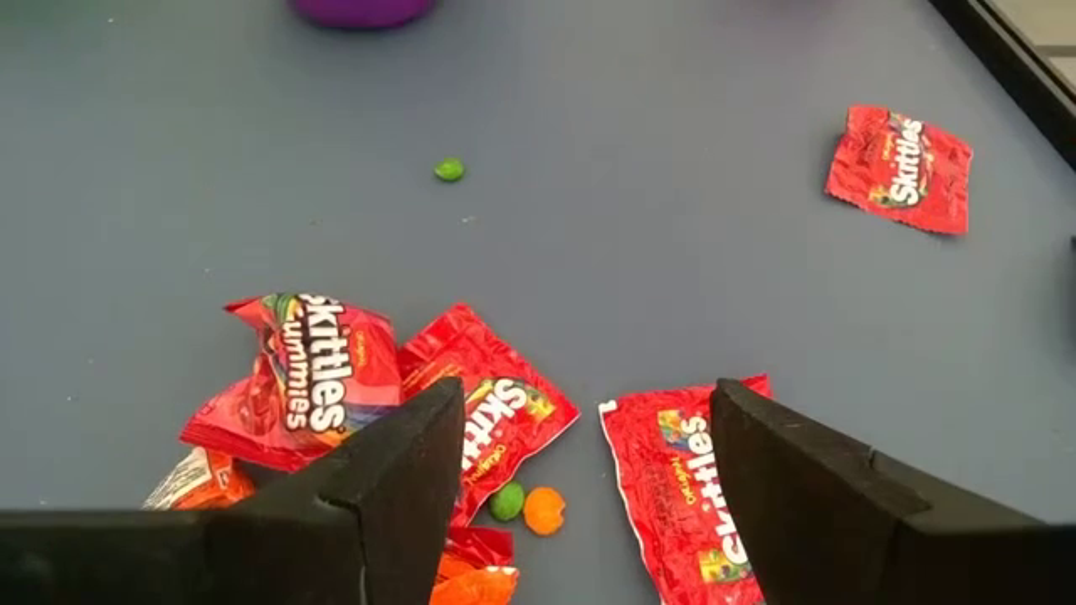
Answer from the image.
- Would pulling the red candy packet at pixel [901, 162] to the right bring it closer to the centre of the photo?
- no
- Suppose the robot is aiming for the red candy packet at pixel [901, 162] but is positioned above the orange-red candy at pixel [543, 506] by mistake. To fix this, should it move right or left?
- right
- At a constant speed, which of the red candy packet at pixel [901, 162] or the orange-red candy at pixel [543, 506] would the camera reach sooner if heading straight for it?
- the orange-red candy
